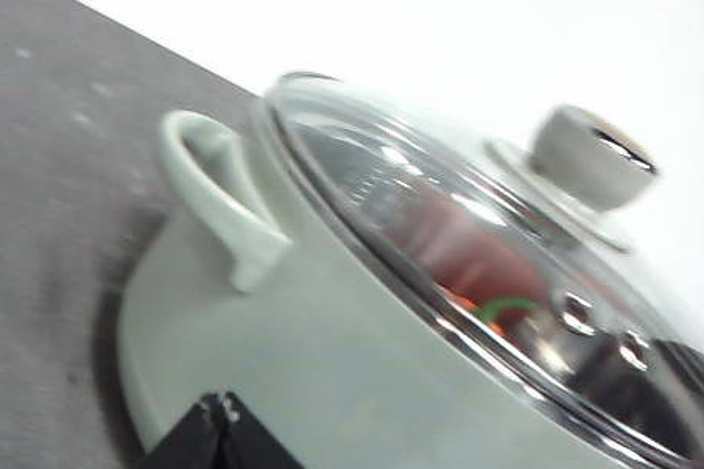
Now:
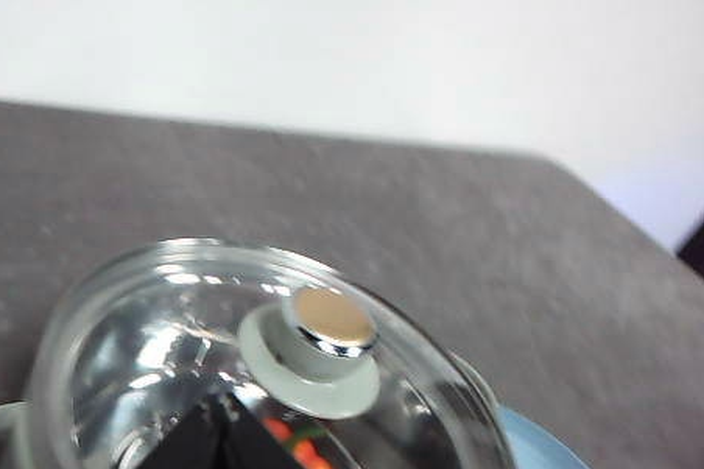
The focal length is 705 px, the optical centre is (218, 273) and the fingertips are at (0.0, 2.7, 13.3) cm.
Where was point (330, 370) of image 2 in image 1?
[615, 182]
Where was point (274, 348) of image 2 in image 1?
[538, 156]
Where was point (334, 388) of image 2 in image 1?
[593, 216]
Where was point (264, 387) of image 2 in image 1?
[511, 199]
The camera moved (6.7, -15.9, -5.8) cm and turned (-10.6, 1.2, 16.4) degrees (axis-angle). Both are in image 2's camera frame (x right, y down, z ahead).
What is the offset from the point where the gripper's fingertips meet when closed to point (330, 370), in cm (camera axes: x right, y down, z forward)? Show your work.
Same point in image 1: (615, 182)
Lens distortion: small
With the camera's turn undone = (615, 182) rotated by (10.6, -1.2, -16.4) degrees = (555, -66)
Shift in y = -66 - 370 = -436 px
Pixels from centre = -66 - 273 = -339 px
Depth = (focal length · move down - pixels from centre · move ahead) / shift = (705 · (-15.9) - (-339) · (-5.8)) / (-436) = (-11209.5 - 1966.2) / (-436) = -13175.7 / (-436) = 30.2 cm
Right of the camera = (x - centre x) · depth / focal length = (330 - 218) · 30.2 / 705 = 4.8 cm
Down from the camera = (y - centre y) · depth / focal length = (370 - 273) · 30.2 / 705 = 4.2 cm
From the fingertips = (right, down, depth) - fingertips = (4.8, 4.2, 30.2) - (0.0, 2.7, 13.3) = (4.8, 1.5, 16.9) cm
Between the fingers? no
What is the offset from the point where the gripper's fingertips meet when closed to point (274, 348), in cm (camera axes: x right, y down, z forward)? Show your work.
Same point in image 1: (538, 156)
Lens distortion: small
With the camera's turn undone = (538, 156) rotated by (10.6, -1.2, -16.4) degrees = (472, -71)
Shift in y = -71 - 348 = -419 px
Pixels from centre = -71 - 273 = -344 px
Depth = (focal length · move down - pixels from centre · move ahead) / shift = (705 · (-15.9) - (-344) · (-5.8)) / (-419) = (-11209.5 - 1995.2) / (-419) = -13204.7 / (-419) = 31.5 cm
Right of the camera = (x - centre x) · depth / focal length = (274 - 218) · 31.5 / 705 = 2.5 cm
Down from the camera = (y - centre y) · depth / focal length = (348 - 273) · 31.5 / 705 = 3.4 cm
From the fingertips = (right, down, depth) - fingertips = (2.5, 3.4, 31.5) - (0.0, 2.7, 13.3) = (2.5, 0.7, 18.2) cm
Between the fingers? no
